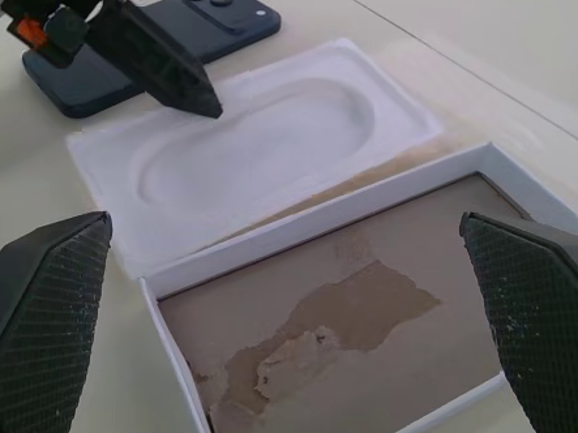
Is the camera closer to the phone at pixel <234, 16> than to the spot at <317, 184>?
no
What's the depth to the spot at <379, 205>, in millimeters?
239 mm
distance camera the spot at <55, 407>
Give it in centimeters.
7 cm
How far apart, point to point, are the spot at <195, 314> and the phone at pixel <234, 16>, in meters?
0.21 m
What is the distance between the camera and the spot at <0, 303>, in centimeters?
6 cm
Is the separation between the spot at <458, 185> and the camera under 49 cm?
yes
